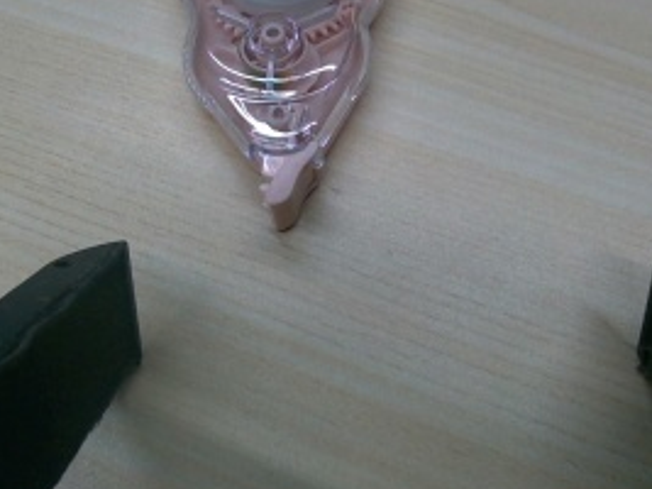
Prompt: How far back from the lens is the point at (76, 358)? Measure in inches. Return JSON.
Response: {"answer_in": 2.7}

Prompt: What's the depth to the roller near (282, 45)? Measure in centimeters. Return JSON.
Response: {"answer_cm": 11.9}

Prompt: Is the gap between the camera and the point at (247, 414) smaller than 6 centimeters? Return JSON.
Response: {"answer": false}

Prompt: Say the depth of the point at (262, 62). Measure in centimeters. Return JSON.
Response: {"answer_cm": 11.8}

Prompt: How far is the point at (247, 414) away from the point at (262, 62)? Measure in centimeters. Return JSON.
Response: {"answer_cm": 7.4}

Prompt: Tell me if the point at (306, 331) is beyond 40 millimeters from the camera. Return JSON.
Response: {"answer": true}

